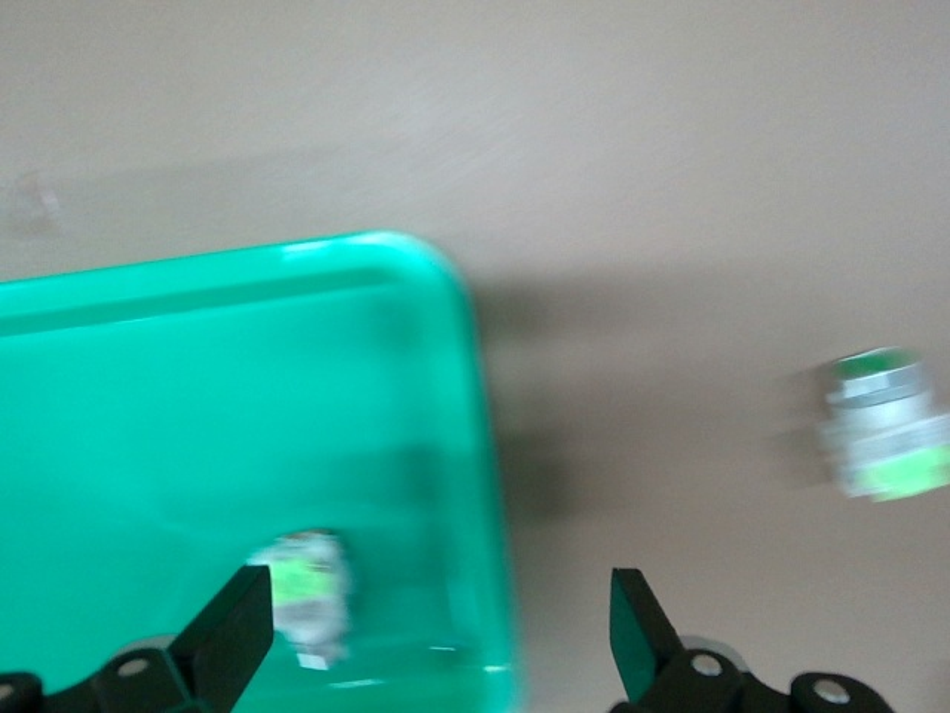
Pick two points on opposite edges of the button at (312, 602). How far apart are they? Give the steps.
True size ≈ 7.0 cm
Edge pixels: (288, 535), (335, 663)
Size in the image = sqrt((335 - 288)^2 + (663 - 535)^2) = 136 px
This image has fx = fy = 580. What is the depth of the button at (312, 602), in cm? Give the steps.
Distance from the camera = focal length * true size / size in the image = 580 * 7.0 / 136 = 29.9 cm
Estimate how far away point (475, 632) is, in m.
0.299
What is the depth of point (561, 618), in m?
0.313
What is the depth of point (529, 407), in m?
0.283
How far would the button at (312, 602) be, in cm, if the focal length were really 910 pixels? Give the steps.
Distance from the camera = focal length * true size / size in the image = 910 * 7.0 / 136 = 46.8 cm
